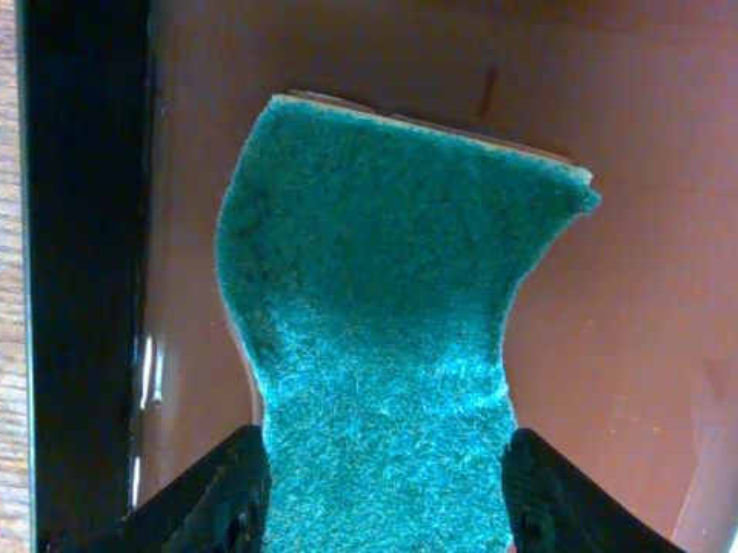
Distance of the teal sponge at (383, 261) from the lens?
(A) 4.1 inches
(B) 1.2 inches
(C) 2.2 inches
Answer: A
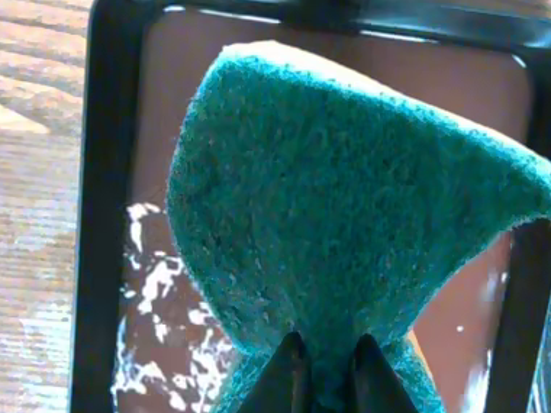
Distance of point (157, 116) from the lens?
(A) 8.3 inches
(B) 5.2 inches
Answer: A
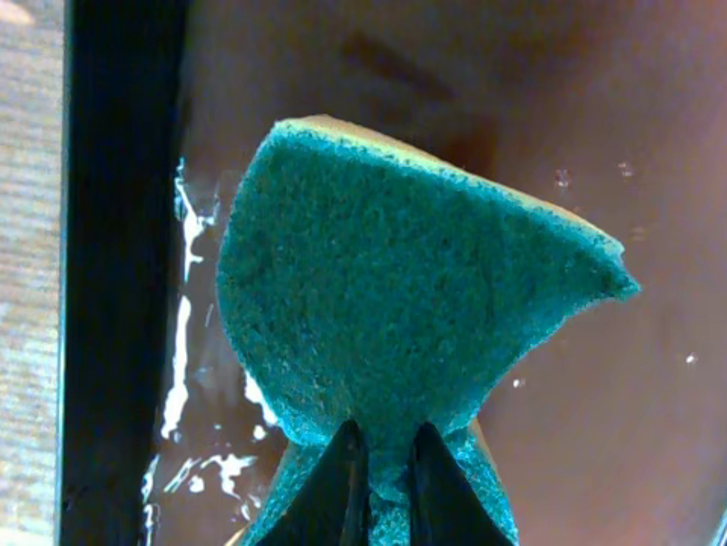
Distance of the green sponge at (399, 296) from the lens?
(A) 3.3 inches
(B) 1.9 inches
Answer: A
